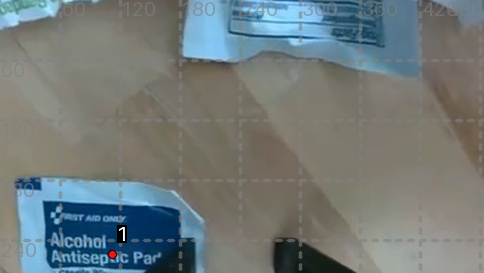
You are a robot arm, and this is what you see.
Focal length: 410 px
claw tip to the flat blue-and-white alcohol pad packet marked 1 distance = 3.8 cm
